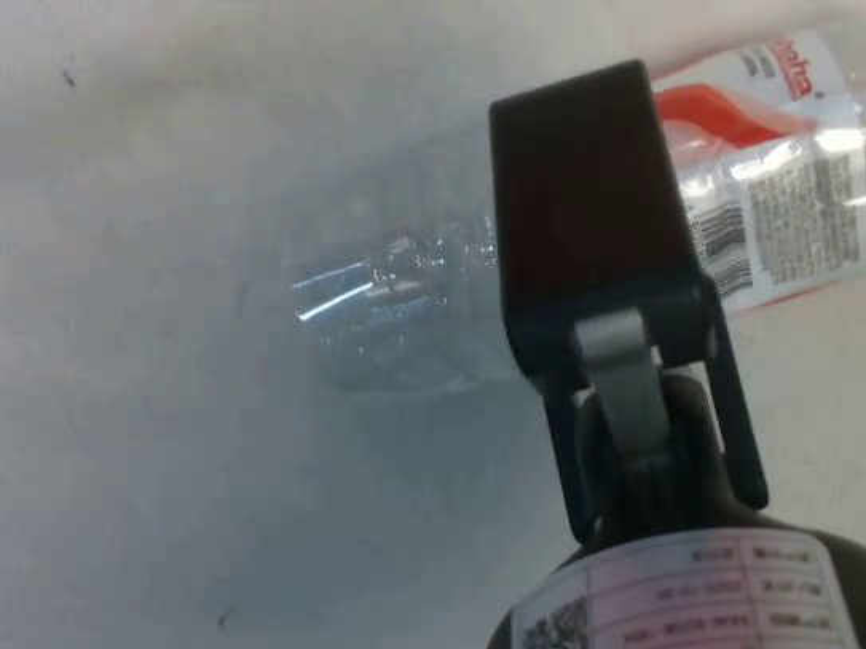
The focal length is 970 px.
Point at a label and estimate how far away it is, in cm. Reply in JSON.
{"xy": [759, 118], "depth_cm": 24.2}
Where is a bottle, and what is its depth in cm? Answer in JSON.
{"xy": [831, 144], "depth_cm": 23.8}
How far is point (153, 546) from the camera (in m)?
0.401
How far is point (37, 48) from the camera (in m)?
0.266
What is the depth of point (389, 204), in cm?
30.5
